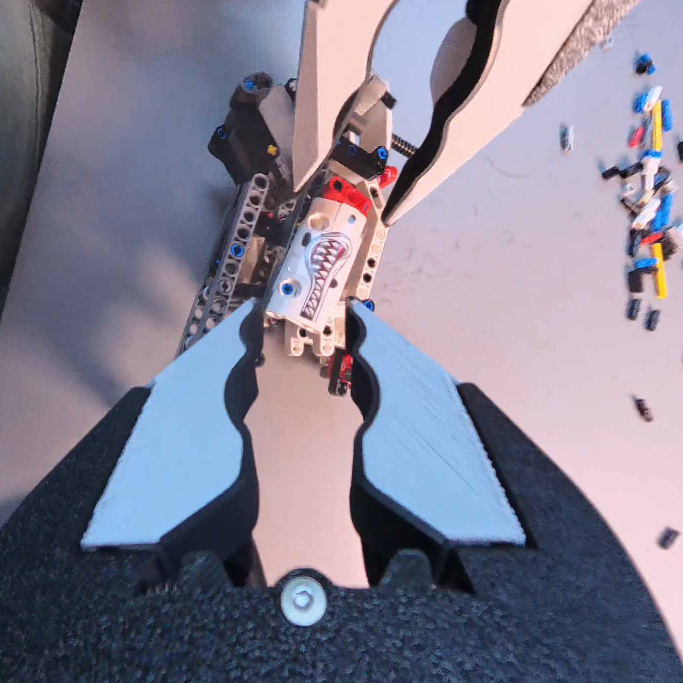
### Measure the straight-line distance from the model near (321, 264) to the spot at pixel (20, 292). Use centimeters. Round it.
16

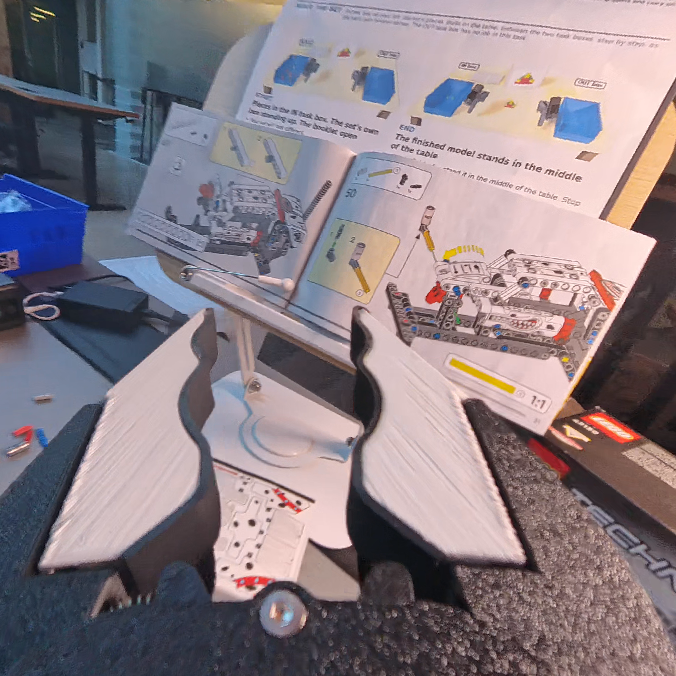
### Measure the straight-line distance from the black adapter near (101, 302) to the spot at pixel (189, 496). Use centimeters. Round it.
54

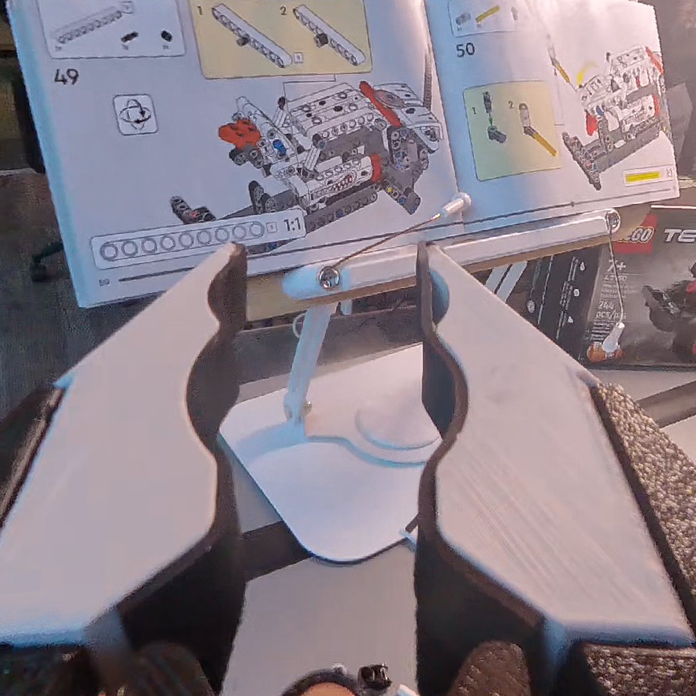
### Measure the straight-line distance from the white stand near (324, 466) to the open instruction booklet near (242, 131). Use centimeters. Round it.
23

